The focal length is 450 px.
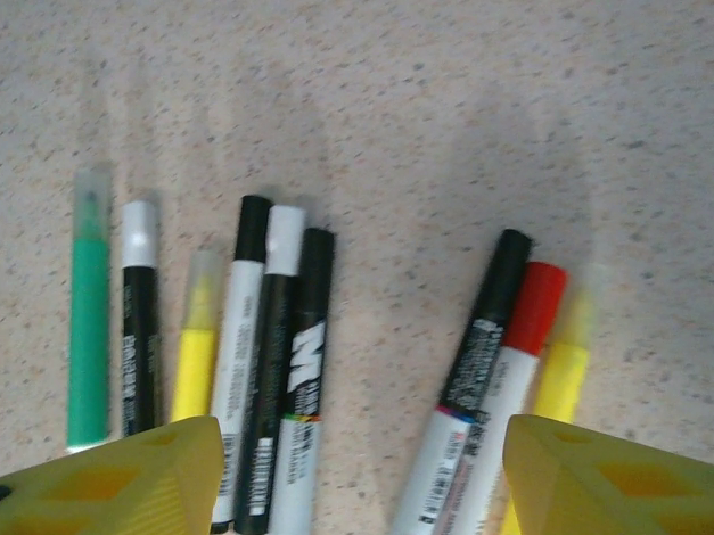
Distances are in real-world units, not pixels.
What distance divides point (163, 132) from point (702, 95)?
261 millimetres

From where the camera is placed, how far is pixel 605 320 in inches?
7.49

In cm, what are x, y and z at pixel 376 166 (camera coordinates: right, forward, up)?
(0.9, 21.4, 4.8)

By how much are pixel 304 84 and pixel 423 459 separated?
0.184 metres

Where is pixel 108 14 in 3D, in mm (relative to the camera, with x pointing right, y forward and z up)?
(-139, 248, 141)

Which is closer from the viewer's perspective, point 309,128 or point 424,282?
point 424,282

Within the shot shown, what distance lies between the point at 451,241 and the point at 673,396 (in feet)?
0.365

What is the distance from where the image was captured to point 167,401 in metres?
0.201

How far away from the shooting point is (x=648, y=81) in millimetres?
210

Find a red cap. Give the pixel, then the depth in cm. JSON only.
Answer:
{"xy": [539, 303], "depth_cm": 18.1}

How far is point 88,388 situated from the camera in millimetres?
195

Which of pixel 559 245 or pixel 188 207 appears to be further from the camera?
pixel 188 207

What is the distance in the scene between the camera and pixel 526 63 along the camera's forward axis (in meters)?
0.217

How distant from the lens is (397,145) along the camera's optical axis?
21.5 cm

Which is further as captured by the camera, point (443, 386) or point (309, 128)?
point (309, 128)

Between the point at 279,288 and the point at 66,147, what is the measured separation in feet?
0.478

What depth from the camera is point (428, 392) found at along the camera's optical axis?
0.192 m

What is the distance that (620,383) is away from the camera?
0.185 meters
